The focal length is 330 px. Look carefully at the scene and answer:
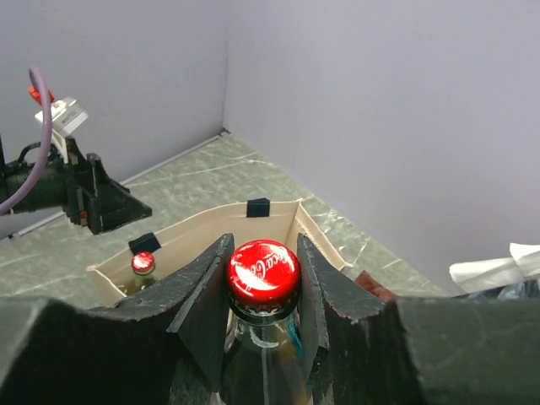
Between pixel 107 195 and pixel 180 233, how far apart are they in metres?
0.12

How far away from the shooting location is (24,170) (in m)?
0.39

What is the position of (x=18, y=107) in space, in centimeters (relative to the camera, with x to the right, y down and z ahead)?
(-47.8, -17.3, 60.8)

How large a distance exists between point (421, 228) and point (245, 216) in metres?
0.44

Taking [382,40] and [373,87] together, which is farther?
[373,87]

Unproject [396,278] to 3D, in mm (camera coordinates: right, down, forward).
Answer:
(288, 187, 790)

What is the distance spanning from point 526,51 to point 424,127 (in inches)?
7.61

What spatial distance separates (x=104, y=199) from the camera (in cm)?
41.6

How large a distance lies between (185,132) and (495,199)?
0.80 meters

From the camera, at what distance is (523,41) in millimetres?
486

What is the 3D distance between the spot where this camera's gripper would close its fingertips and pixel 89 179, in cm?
33.9

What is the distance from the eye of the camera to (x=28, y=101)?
2.011 ft

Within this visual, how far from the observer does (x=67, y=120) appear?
38.3 cm

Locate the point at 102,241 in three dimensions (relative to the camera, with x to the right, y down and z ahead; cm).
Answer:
(-38.9, 9.2, 73.7)

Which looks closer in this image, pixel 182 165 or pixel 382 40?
pixel 382 40

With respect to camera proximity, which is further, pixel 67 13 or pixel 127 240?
pixel 127 240

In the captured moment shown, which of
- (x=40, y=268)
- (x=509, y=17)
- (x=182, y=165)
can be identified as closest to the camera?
(x=509, y=17)

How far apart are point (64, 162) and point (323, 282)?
41.3 cm

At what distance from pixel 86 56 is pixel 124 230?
1.223 ft

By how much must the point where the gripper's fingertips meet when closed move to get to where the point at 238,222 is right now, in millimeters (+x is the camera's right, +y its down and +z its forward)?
(-58, 18, 405)

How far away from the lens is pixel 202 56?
863mm

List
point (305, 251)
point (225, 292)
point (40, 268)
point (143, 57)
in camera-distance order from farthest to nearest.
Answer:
1. point (143, 57)
2. point (40, 268)
3. point (305, 251)
4. point (225, 292)

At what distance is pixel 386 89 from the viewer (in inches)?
25.97

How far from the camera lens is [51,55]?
1.957 ft

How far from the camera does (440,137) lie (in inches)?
24.90

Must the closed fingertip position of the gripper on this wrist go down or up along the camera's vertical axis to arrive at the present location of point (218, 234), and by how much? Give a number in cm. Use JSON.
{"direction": "down", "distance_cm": 4.0}

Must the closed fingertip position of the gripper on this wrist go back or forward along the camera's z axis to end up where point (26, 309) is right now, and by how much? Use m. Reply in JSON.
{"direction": "back", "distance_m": 0.116}
